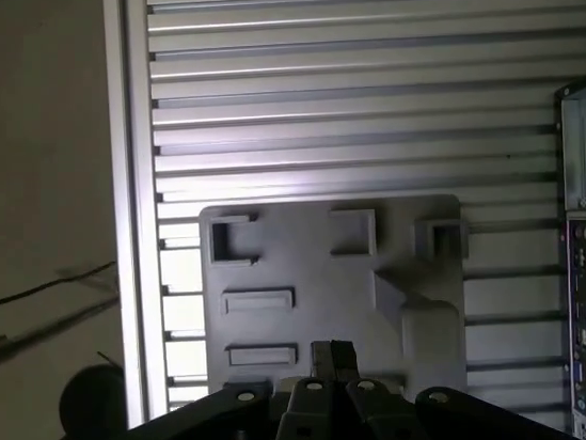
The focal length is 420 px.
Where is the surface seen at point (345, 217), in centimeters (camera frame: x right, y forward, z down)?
(4.3, 34.6, -0.2)

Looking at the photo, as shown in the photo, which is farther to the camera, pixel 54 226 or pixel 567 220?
pixel 54 226

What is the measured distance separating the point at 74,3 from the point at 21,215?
61.2 centimetres

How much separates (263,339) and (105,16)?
303 millimetres

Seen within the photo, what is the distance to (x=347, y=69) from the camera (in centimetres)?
35.4

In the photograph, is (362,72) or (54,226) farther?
(54,226)

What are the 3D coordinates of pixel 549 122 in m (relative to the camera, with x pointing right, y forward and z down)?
(0.215, 0.350, -0.082)

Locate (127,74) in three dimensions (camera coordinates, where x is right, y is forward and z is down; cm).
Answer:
(-14.2, 36.3, -12.5)

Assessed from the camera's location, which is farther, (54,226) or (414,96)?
(54,226)

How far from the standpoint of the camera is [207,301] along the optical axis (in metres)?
0.35

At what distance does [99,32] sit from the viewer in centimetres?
118.7

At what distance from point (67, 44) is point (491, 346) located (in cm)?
129.9

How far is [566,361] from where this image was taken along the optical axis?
0.35m

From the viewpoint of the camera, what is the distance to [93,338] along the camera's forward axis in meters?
1.18

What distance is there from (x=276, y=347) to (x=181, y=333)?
3.32 inches

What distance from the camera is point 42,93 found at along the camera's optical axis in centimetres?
118.0

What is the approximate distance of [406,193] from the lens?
1.159 ft

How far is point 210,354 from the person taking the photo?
0.35 metres

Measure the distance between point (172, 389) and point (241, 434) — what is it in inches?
11.26

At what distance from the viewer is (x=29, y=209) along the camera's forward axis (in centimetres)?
118.2

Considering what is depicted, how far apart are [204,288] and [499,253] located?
249mm
